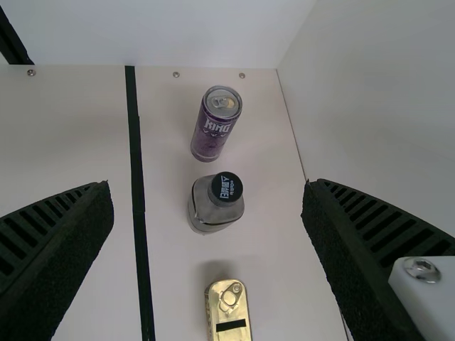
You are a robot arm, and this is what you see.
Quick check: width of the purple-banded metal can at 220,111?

about 0.052 meters

